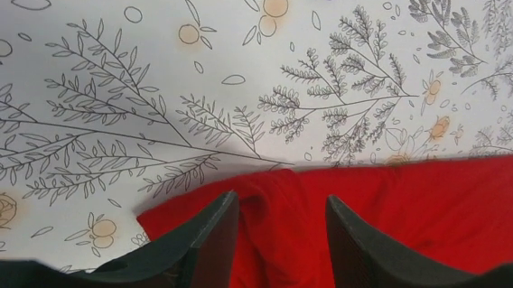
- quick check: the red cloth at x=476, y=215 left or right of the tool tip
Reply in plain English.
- With the gripper as reference, the red cloth at x=476, y=215 sits to the right.
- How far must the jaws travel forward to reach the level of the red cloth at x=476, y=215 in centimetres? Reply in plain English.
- Along where the gripper points, the separation between its tips and the red cloth at x=476, y=215 is 10.3 cm.
